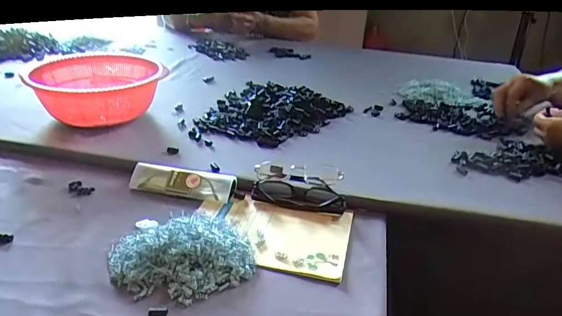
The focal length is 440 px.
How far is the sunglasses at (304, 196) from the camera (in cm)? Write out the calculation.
Opposite edges: (251, 192), (346, 203)
Physical size ≈ 13.3 cm
Apparent size = √((346 − 251)² + (203 − 192)²) = 96 px
Distance = focal length × physical size ÷ apparent size = 440 × 13.3 ÷ 96 = 61.0 cm
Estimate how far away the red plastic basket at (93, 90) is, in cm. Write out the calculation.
Opposite edges: (22, 82), (169, 70)
Physical size ≈ 28.2 cm
Apparent size = √((169 − 22)² + (82 − 70)²) = 147 px
Distance = focal length × physical size ÷ apparent size = 440 × 28.2 ÷ 147 = 84.4 cm
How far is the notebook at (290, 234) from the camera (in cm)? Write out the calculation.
Opposite edges: (227, 217), (349, 238)
Physical size ≈ 15.9 cm
Apparent size = √((349 − 227)² + (238 − 217)²) = 124 px
Distance = focal length × physical size ÷ apparent size = 440 × 15.9 ÷ 124 = 56.4 cm
